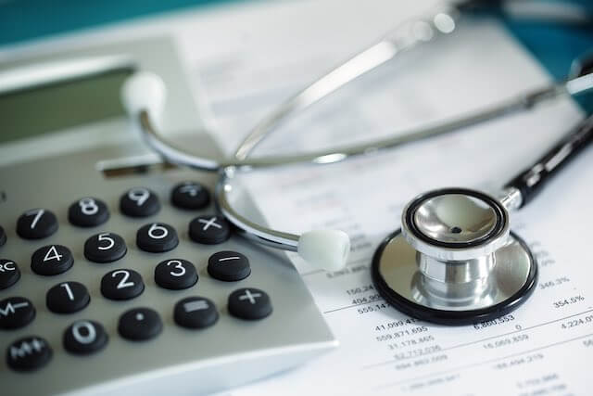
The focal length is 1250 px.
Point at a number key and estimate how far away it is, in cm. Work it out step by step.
Location: (84, 337)
Opposite edges: (63, 340), (107, 334)
Apparent size = √((107 - 63)² + (340 - 334)²) = 44 px
True size ≈ 1.2 cm
Distance = focal length × true size / apparent size = 1250 × 1.2 / 44 = 34.1 cm
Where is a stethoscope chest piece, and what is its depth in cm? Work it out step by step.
Location: (455, 261)
Opposite edges: (373, 257), (535, 262)
Apparent size = √((535 - 373)² + (262 - 257)²) = 162 px
True size ≈ 4.6 cm
Distance = focal length × true size / apparent size = 1250 × 4.6 / 162 = 35.5 cm
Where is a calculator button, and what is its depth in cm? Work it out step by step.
Location: (29, 353)
Opposite edges: (6, 358), (51, 349)
Apparent size = √((51 - 6)² + (358 - 349)²) = 46 px
True size ≈ 1.2 cm
Distance = focal length × true size / apparent size = 1250 × 1.2 / 46 = 32.6 cm
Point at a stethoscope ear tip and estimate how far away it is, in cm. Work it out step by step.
Location: (324, 249)
Opposite edges: (298, 244), (349, 252)
Apparent size = √((349 - 298)² + (252 - 244)²) = 52 px
True size ≈ 1.5 cm
Distance = focal length × true size / apparent size = 1250 × 1.5 / 52 = 36.1 cm
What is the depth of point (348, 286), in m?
0.375
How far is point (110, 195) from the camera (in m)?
0.399
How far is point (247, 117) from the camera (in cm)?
47.1
